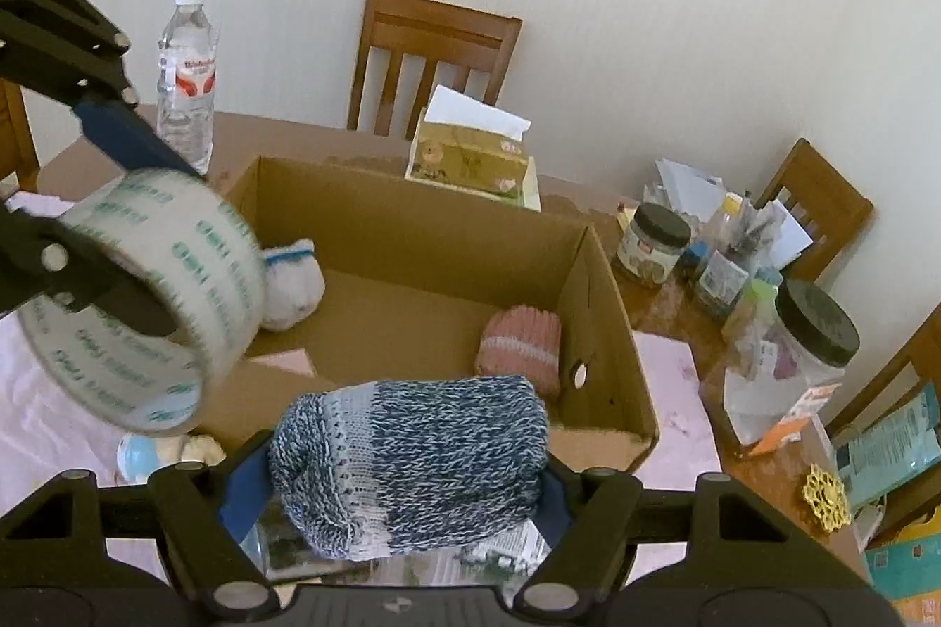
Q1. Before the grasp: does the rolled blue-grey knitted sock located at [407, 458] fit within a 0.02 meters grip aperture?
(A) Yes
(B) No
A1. B

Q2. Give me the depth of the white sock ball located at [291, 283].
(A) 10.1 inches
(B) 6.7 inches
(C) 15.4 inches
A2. C

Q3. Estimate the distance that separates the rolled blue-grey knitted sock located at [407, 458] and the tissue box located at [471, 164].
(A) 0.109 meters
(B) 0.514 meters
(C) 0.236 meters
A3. B

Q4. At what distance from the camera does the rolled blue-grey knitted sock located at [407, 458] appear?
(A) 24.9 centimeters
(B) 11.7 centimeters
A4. B

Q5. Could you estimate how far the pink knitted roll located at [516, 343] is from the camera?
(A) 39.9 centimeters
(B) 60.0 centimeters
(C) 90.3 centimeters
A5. A

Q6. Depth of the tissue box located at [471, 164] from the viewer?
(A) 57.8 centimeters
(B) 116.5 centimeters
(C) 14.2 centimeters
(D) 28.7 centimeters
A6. A

